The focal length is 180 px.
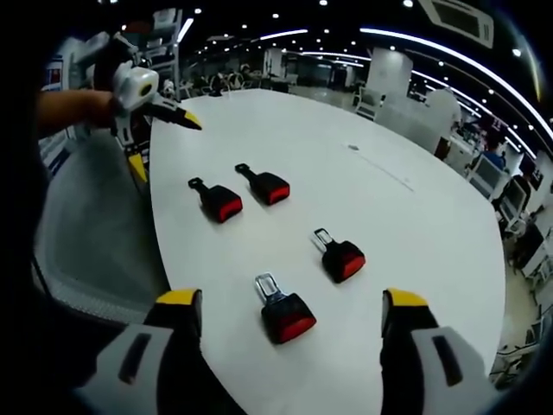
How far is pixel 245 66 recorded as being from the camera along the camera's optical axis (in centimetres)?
387.6

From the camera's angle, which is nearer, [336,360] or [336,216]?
[336,360]

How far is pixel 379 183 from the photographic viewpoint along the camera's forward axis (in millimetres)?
421

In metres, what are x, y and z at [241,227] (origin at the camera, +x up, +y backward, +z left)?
(-0.025, -0.284, 0.064)

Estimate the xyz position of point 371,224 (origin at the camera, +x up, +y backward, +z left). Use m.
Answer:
(-0.023, -0.314, -0.166)

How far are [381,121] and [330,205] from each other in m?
1.453

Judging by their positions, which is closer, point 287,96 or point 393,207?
point 393,207

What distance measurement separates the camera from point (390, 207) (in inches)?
14.07

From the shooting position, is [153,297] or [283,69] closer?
[153,297]

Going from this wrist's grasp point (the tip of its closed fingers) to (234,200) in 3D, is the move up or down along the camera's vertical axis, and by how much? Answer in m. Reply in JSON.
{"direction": "up", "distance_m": 0.081}

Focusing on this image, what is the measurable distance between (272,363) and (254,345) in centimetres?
3.0

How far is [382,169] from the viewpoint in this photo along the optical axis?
0.485m

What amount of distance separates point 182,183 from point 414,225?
0.515 meters

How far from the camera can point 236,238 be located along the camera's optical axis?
0.882ft

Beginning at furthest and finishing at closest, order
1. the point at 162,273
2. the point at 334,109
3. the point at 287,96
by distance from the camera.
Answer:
the point at 287,96
the point at 334,109
the point at 162,273

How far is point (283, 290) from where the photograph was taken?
0.216m

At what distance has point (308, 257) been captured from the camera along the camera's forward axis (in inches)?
10.05

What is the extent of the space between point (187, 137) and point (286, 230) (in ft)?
1.762

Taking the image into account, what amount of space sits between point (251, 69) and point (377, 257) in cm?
563.8

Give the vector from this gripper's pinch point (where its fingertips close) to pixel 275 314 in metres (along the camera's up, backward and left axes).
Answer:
(-0.046, -0.048, 0.012)

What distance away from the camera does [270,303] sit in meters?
0.185

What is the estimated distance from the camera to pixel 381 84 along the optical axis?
321.2cm

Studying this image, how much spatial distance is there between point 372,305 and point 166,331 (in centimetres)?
23.8

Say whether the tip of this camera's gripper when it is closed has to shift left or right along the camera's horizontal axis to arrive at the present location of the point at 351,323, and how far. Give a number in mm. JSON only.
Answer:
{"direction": "right", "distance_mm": 82}

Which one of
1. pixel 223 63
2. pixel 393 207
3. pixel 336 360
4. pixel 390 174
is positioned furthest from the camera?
pixel 223 63

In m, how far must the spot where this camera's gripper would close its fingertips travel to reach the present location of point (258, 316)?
0.093

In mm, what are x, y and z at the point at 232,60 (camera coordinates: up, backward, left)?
(4228, -3647, 1374)
